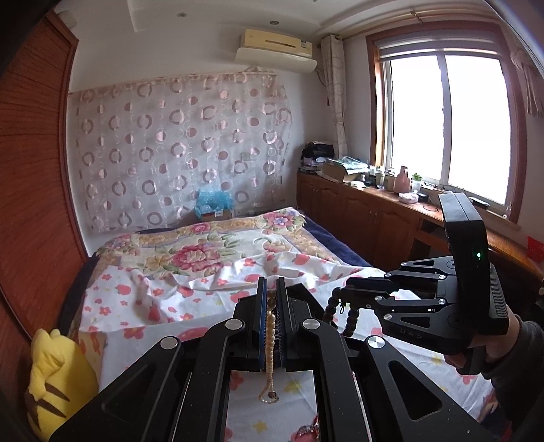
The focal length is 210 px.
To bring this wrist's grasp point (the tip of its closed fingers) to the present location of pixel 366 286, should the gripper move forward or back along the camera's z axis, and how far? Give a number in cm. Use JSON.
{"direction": "forward", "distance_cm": 7.4}

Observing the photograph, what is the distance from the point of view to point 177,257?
106.7 centimetres

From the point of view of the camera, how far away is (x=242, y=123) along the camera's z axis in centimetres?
187.9

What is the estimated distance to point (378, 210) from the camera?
143.6 cm

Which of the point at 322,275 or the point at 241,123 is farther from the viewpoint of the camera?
the point at 241,123

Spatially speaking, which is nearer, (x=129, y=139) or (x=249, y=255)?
(x=249, y=255)

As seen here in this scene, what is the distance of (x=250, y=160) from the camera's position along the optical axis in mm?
2060

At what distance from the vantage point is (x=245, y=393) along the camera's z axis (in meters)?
0.24

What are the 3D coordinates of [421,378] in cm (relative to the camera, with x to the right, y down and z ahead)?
(4.8, 4.7, 4.1)

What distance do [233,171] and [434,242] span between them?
188.2 cm

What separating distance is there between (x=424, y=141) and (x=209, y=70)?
213.5 cm

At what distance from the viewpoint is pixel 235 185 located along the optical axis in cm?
211.5

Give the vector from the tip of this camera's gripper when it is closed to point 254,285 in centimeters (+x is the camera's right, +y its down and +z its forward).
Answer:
(-7.3, 19.1, 72.7)

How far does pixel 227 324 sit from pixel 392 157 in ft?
7.35

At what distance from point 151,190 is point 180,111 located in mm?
798

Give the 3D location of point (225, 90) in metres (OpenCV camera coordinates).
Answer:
(-0.447, -1.374, 1.676)

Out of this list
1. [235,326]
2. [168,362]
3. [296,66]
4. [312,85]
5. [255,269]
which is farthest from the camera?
[312,85]

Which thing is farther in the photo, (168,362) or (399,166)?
(399,166)

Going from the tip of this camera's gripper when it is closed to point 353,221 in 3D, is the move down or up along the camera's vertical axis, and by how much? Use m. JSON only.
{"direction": "up", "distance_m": 0.122}

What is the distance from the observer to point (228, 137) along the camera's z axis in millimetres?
1889

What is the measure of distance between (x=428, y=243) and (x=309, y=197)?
137.9 centimetres

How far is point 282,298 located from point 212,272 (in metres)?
0.93

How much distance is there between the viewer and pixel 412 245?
119.8 cm

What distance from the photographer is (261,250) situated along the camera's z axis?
1163mm

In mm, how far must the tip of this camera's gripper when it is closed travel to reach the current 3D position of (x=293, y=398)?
230

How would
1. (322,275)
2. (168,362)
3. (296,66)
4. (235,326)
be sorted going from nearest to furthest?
(168,362), (235,326), (322,275), (296,66)

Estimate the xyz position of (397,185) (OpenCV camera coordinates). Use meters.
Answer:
(1.039, -0.382, 1.480)
